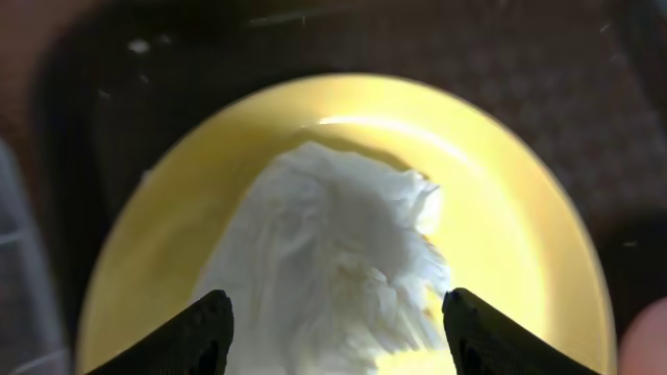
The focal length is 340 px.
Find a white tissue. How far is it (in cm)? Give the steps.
Location: (325, 265)
Opposite edges: (210, 258), (443, 258)
Apparent size = 443 − 210 = 233 px
True size ≈ 9.4 cm
Depth = focal length × true size / apparent size = 340 × 9.4 / 233 = 13.7 cm
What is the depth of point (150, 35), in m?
0.15
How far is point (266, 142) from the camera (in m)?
0.13
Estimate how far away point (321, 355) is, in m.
0.12
